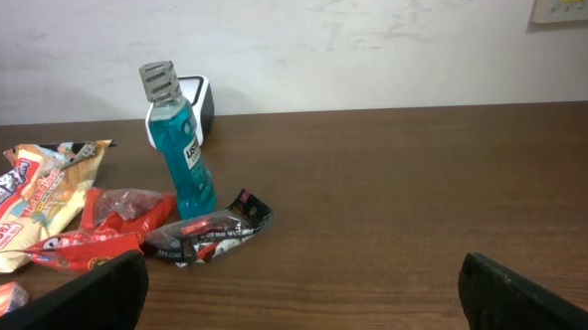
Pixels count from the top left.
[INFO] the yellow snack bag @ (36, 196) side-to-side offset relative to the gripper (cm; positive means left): 31
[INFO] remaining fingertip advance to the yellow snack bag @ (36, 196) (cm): 24
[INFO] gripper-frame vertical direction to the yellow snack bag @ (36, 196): down
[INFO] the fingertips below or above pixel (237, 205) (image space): below
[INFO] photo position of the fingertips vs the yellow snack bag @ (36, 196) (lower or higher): lower
